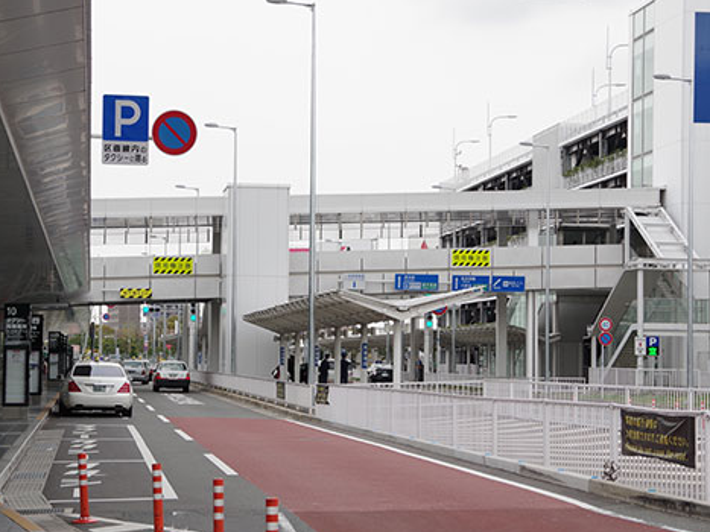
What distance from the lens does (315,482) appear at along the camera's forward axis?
15732 mm

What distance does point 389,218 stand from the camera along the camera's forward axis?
60787mm

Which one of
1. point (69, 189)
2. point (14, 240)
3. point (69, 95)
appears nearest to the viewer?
point (69, 95)

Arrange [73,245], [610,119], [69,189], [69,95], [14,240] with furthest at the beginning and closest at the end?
[610,119] → [73,245] → [14,240] → [69,189] → [69,95]

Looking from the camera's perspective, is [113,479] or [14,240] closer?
[113,479]

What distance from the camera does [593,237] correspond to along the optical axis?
229 feet

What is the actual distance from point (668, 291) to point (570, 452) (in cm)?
4193

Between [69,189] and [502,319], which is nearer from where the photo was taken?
[69,189]

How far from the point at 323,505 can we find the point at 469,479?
11.8 ft

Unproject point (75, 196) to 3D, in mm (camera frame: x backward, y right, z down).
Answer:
(-16608, -4160, -1029)

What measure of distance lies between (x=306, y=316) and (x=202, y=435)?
1328cm

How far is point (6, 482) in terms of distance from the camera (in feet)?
50.2

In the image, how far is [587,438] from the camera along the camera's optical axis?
50.3ft

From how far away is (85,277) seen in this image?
3738cm

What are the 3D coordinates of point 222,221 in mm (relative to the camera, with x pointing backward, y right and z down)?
(-62673, -7399, -2508)

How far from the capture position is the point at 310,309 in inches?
1325

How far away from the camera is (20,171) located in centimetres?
1278

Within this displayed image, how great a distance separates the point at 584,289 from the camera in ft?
198

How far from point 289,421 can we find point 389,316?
4085 millimetres

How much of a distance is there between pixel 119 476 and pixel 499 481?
5.57 m

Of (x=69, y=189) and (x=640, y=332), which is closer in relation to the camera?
(x=69, y=189)

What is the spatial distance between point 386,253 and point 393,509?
45.5 m

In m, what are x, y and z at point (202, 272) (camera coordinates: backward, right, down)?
(-60.88, -8.27, 0.37)
